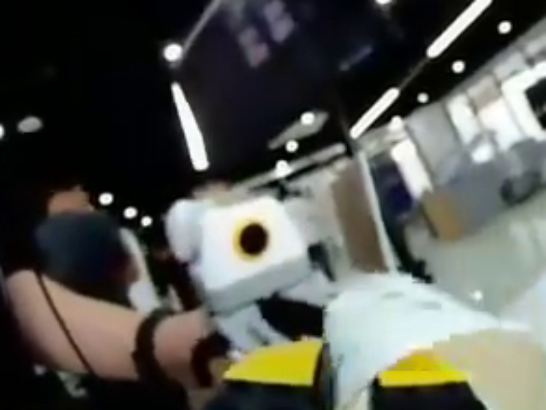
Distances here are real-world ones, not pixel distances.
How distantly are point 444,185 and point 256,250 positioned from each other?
5.28 meters

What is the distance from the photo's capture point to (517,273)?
2.81 m

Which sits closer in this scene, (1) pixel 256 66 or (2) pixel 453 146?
(1) pixel 256 66

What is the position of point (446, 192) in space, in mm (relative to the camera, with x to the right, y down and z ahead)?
(2328, -140, 4981)

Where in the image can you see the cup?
[407,315]

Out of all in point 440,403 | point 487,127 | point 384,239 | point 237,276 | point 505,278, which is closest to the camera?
point 440,403

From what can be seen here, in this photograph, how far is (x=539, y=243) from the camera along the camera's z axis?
10.237ft

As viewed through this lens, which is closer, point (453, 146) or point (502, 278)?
point (502, 278)

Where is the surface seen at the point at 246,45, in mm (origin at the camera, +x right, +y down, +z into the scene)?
(-62, -325, 770)

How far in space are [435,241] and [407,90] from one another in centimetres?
233.1

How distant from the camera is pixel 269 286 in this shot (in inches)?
10.34

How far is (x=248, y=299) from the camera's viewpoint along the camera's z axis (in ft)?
0.85

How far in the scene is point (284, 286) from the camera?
26.8 cm

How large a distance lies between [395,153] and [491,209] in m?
1.60

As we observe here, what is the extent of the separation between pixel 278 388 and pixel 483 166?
555.2 cm

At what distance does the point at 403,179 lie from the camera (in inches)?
215.85

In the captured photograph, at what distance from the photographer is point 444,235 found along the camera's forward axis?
16.679 feet

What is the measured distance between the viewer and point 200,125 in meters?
0.98
